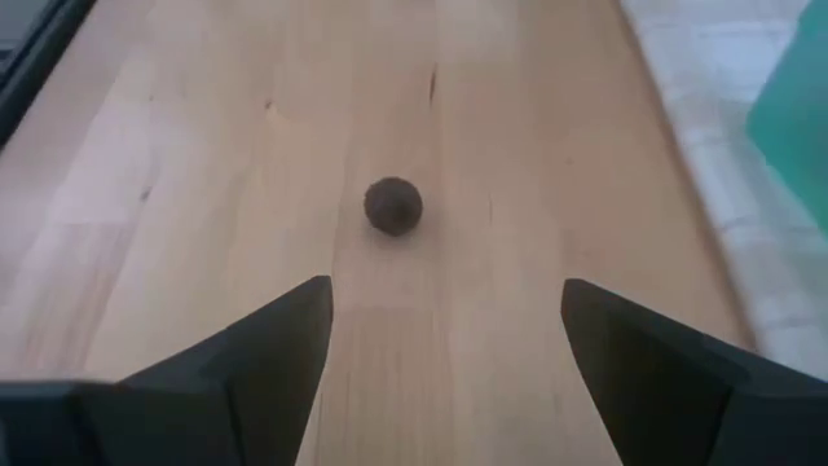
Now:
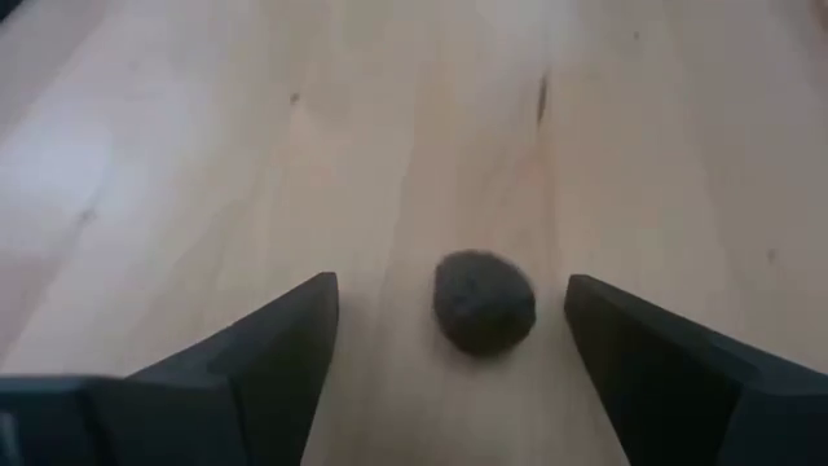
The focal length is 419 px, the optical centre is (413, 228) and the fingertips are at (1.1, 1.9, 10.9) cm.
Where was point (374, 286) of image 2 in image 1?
[333, 211]
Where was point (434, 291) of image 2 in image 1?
[365, 205]
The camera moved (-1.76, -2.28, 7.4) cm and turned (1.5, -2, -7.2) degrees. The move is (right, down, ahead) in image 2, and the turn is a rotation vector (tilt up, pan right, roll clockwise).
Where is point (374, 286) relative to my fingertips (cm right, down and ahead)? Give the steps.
In image 1: (333, 211)
Lens distortion: small
Without the rotation = (333, 211) rotated by (-1.5, 2, 7.2) degrees = (350, 213)
Parallax in y = 213 - 286 = -73 px
Pixels from centre = 213 - 228 = -15 px
Depth = (focal length * move down - pixels from centre * move ahead) / parallax = (419 * (-2.28) - (-15) * 7.4) / (-73) = (-955.32 - (-111)) / (-73) = -844.32 / (-73) = 11.6 cm
Right of the camera = (x - centre x) * depth / focal length = (374 - 413) * 11.6 / 419 = -1.1 cm
Down from the camera = (y - centre y) * depth / focal length = (286 - 228) * 11.6 / 419 = 1.6 cm
From the fingertips = (right, down, depth) - fingertips = (-1.1, 1.6, 11.6) - (1.1, 1.9, 10.9) = (-2.2, -0.3, 0.7) cm
Would the fingertips close on that exact spot? maybe
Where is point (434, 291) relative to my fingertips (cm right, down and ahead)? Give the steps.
In image 1: (365, 205)
Lens distortion: small
Without the rotation = (365, 205) rotated by (-1.5, 2, 7.2) degrees = (382, 211)
Parallax in y = 211 - 291 = -80 px
Pixels from centre = 211 - 228 = -17 px
Depth = (focal length * move down - pixels from centre * move ahead) / parallax = (419 * (-2.28) - (-17) * 7.4) / (-80) = (-955.32 - (-125.8)) / (-80) = -829.52 / (-80) = 10.4 cm
Right of the camera = (x - centre x) * depth / focal length = (434 - 413) * 10.4 / 419 = 0.5 cm
Down from the camera = (y - centre y) * depth / focal length = (291 - 228) * 10.4 / 419 = 1.6 cm
From the fingertips = (right, down, depth) - fingertips = (0.5, 1.6, 10.4) - (1.1, 1.9, 10.9) = (-0.6, -0.3, -0.5) cm
Would the fingertips close on that exact spot? yes
